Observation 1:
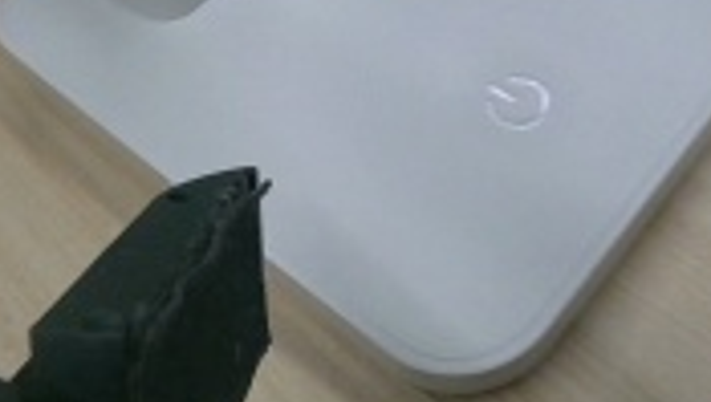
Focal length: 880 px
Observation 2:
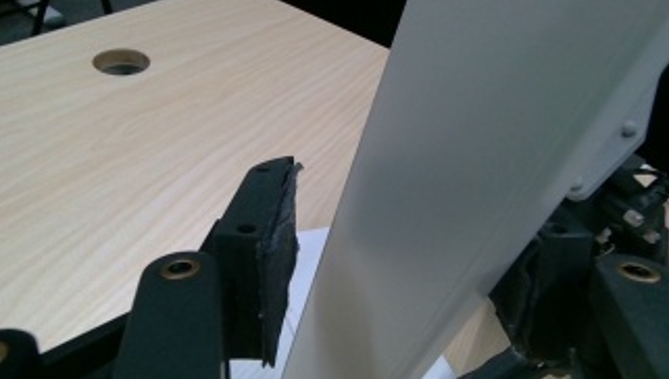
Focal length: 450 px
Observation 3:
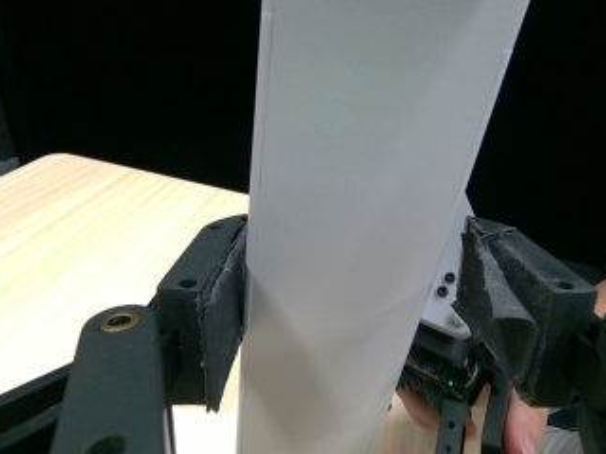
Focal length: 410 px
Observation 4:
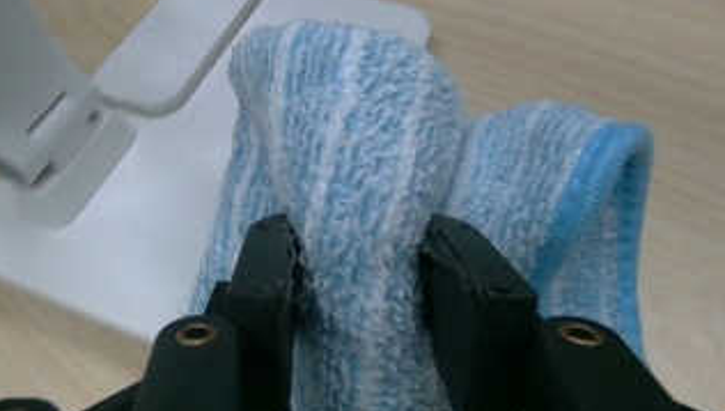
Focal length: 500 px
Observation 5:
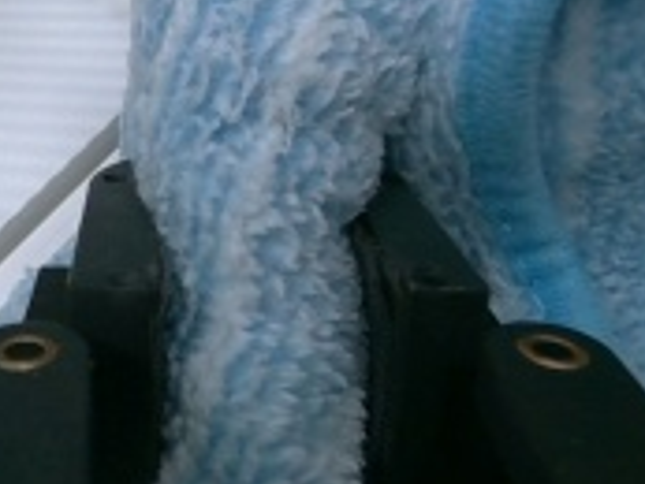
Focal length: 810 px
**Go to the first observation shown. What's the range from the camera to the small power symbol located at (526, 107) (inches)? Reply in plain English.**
The distance between the camera and the small power symbol located at (526, 107) comes out to 5.7 inches.

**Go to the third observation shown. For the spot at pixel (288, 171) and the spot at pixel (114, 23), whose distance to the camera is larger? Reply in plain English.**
Comparing the spot at pixel (114, 23) and the spot at pixel (288, 171), the more distant object is the spot at pixel (114, 23).

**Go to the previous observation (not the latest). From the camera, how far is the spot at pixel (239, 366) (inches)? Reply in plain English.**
Relative to the camera, the spot at pixel (239, 366) sits at a depth of 2.4 inches.

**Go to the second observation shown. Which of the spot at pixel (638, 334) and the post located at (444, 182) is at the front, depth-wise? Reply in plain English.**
Between the spot at pixel (638, 334) and the post located at (444, 182), the one closer to the camera is the spot at pixel (638, 334).

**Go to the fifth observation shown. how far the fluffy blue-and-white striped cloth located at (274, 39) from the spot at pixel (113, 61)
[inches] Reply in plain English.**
As the crow flies, the fluffy blue-and-white striped cloth located at (274, 39) to the spot at pixel (113, 61) is 2.2 inches.

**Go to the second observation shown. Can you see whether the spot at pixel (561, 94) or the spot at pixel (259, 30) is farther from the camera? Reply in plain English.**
Of the spot at pixel (561, 94) and the spot at pixel (259, 30), the one with the larger depth is the spot at pixel (259, 30).

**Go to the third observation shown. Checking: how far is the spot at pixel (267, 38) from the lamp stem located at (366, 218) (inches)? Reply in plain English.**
Straight-line distance, the spot at pixel (267, 38) to the lamp stem located at (366, 218): 1.5 inches.

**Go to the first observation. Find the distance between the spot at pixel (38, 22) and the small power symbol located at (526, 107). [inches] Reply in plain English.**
The estimated distance from the small power symbol located at (526, 107) to the spot at pixel (38, 22) is 3.9 inches.

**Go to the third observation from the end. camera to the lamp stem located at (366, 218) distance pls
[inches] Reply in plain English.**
The image puts the lamp stem located at (366, 218) at a depth of 3.2 inches.

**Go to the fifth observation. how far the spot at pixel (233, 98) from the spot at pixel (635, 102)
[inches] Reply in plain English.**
Taking depth into account, the spot at pixel (233, 98) and the spot at pixel (635, 102) are 1.8 inches apart.

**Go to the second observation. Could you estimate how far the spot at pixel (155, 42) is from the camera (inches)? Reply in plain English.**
The spot at pixel (155, 42) is at a depth of 18.0 inches.

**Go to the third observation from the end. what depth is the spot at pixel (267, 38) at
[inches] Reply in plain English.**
The spot at pixel (267, 38) appears at a camera distance of 2.8 inches.

